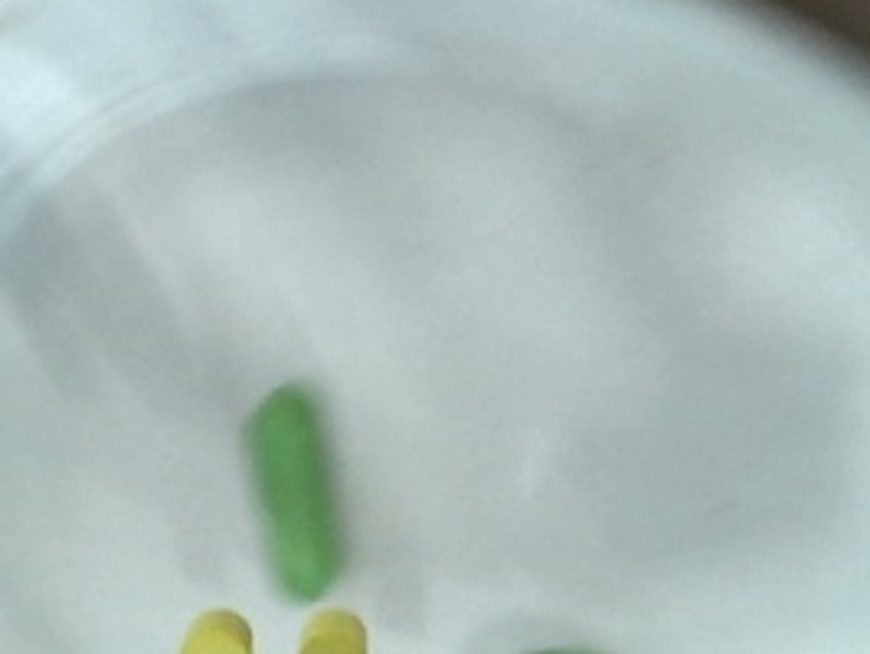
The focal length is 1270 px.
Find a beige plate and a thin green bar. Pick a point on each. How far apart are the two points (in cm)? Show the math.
Beige plate: at (783, 361), depth ≈ 15.7 cm
Thin green bar: at (295, 495), depth ≈ 18.3 cm
Difference across the image ≈ 6.5 cm
Depth difference = 18.3 - 15.7 = 2.6 cm
Straight-line distance = √(difference across the image² + depth difference²) = √(6.5² + 2.6²) = 7.0 cm
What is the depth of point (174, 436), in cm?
18.9
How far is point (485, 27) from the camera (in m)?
0.141
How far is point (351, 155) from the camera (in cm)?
16.1
